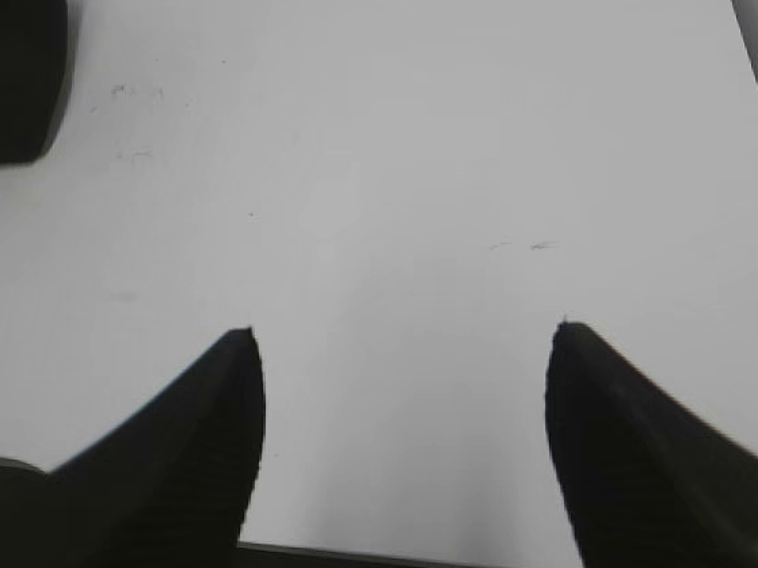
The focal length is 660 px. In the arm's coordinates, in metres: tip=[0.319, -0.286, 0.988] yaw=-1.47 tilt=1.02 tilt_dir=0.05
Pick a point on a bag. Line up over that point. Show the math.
Bag: pixel (19, 52)
Where the gripper would land: (358, 561)
Offset right in the picture: about -0.190 m
Offset up in the picture: about 0.238 m
Picture right, in the arm's axes = (cos(yaw), sin(yaw)) = (cos(-1.47), sin(-1.47)) = (0.101, -0.995)
Picture up, in the arm's axes = (-sin(yaw), cos(yaw)) = (0.995, 0.101)
Move = offset right * picture right + offset up * picture up = -0.190 * (0.101, -0.995) + 0.238 * (0.995, 0.101) = (0.218, 0.213) m
Target = tip + move = (0.319, -0.286) + (0.218, 0.213) = (0.537, -0.073) m
Length of the move = sqrt(0.218^2 + 0.213^2) = 0.305 m
Already lined up (within 0.02 m)? 0.305 >= 0.02, so no
